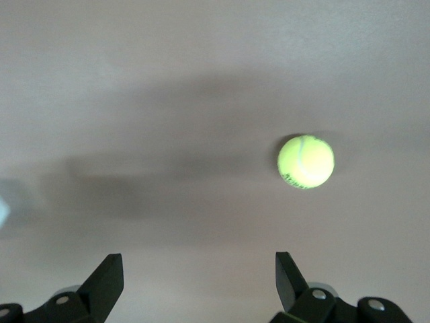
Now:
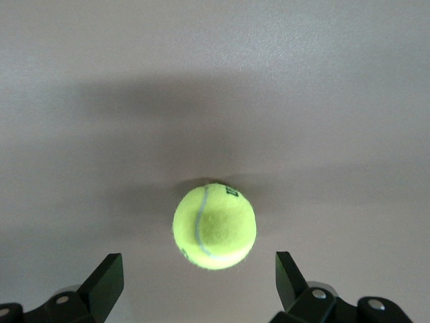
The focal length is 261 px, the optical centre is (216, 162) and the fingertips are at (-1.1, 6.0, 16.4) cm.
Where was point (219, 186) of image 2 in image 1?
[309, 136]
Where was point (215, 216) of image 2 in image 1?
[309, 152]
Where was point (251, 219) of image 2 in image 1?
[332, 156]
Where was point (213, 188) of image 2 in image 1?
[306, 136]
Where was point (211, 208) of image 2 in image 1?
[307, 147]
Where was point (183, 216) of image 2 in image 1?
[287, 153]
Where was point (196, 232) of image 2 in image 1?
[298, 162]
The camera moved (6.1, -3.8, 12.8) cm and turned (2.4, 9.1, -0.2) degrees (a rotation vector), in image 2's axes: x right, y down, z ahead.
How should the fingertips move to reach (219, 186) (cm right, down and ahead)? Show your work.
In image 1: (309, 136)
Lens distortion: small
Corrected for the turn = (309, 136) rotated by (-2.4, -9.1, 0.2) degrees = (264, 148)
Shift in x = 264 − 219 = 45 px
Pixels from centre = 264 − 216 = 48 px
Depth = (focal length × move right − pixels from centre × move ahead) / shift = (261 × 6.1 − 48 × 12.8) / 45 = (1592.1 − 614.4) / 45 = 977.7 / 45 = 21.7 cm
Right of the camera = (x − centre x) × depth / focal length = (219 − 216) × 21.7 / 261 = 0.2 cm
Down from the camera = (y − centre y) × depth / focal length = (186 − 162) × 21.7 / 261 = 2.0 cm
Offset = (right, down, depth) − fingertips = (0.2, 2.0, 21.7) − (-1.1, 6.0, 16.4) = (1.3, -4.0, 5.3) cm
If I closed now, would that point be between the fingertips? no
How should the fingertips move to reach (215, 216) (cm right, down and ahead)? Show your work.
In image 1: (309, 152)
Lens distortion: small
Corrected for the turn = (309, 152) rotated by (-2.4, -9.1, 0.2) degrees = (264, 163)
Shift in y = 163 − 216 = -53 px
Pixels from centre = 163 − 162 = 1 px
Depth = (focal length × move down − pixels from centre × move ahead) / shift = (261 × (-3.8) − 1 × 12.8) / (-53) = (-991.8 − 12.8) / (-53) = -1004.6 / (-53) = 19.0 cm
Right of the camera = (x − centre x) × depth / focal length = (215 − 216) × 19.0 / 261 = -0.1 cm
Down from the camera = (y − centre y) × depth / focal length = (216 − 162) × 19.0 / 261 = 3.9 cm
Offset = (right, down, depth) − fingertips = (-0.1, 3.9, 19.0) − (-1.1, 6.0, 16.4) = (1.0, -2.1, 2.6) cm
If I closed now, would that point be between the fingertips? no
